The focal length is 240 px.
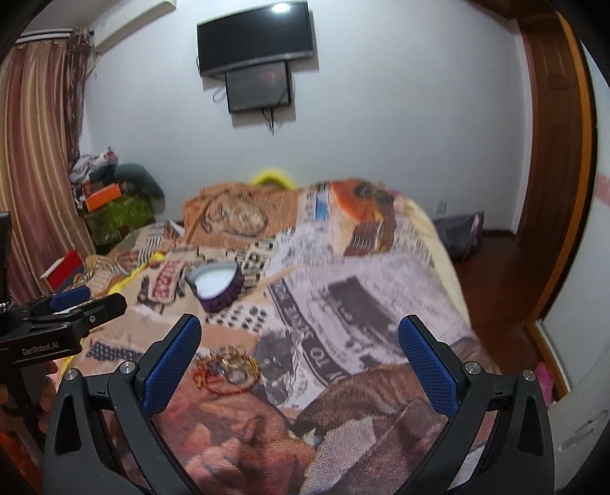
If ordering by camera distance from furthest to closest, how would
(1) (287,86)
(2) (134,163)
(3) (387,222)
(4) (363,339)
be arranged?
1. (2) (134,163)
2. (1) (287,86)
3. (3) (387,222)
4. (4) (363,339)

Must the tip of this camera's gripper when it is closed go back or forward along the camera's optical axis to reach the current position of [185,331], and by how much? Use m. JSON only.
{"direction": "back", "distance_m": 0.038}

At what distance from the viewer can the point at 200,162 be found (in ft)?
4.804

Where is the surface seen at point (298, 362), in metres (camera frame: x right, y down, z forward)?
(0.001, 0.113, 0.221)

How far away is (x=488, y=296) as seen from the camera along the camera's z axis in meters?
1.045

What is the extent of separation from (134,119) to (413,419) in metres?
2.133

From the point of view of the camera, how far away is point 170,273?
0.440 metres

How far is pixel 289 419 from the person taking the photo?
5.83 inches

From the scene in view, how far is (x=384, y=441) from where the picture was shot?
0.135m

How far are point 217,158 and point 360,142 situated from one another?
0.945m

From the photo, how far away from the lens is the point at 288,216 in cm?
77.3

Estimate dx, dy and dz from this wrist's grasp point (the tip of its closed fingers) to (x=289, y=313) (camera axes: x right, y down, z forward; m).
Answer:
(-0.011, 0.043, 0.169)

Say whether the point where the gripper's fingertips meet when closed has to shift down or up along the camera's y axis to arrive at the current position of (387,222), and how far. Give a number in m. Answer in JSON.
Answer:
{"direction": "up", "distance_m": 0.118}

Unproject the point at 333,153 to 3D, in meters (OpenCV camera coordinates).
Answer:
(0.225, -0.614, 1.373)

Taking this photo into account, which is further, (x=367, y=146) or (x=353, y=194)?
(x=367, y=146)

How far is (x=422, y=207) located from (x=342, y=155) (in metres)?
0.682

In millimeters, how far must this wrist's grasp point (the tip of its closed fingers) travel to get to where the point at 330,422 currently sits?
105

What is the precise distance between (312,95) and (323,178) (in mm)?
548

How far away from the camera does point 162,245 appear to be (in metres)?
0.993

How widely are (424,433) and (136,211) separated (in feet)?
6.280

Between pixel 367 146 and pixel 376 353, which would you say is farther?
pixel 367 146

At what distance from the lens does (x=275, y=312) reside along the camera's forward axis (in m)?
0.298

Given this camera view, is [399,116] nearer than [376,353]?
No

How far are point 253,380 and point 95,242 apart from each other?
76.48 inches

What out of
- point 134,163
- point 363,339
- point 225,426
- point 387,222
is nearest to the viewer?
point 225,426

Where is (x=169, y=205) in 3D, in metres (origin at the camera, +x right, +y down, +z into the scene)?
(-1.017, -0.369, 1.653)

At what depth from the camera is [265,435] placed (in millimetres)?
133
